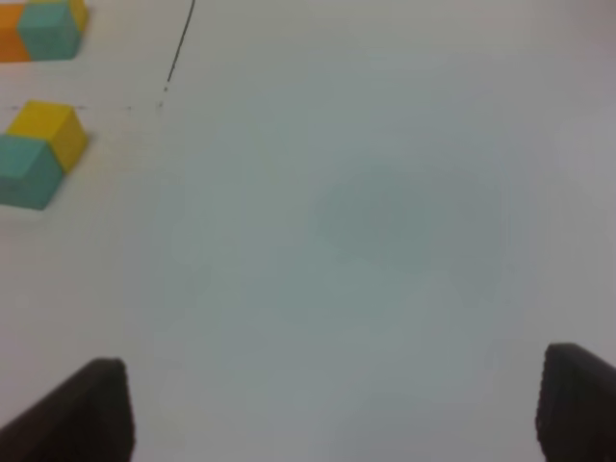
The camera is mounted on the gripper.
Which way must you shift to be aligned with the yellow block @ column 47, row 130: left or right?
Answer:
left
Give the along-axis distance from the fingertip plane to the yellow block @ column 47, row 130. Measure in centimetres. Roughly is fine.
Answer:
34
